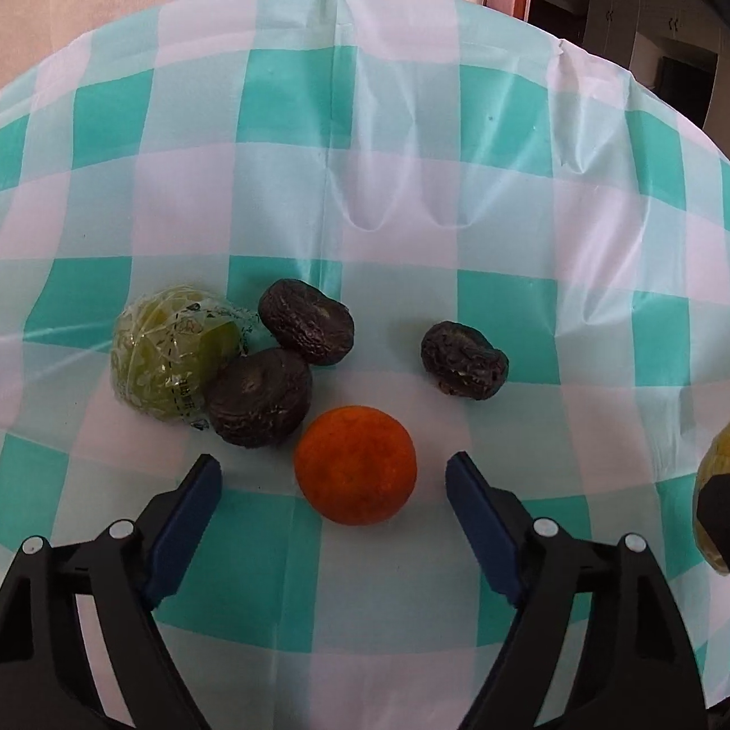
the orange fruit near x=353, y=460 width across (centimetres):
3.7
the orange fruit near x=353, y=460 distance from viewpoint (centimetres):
9.8
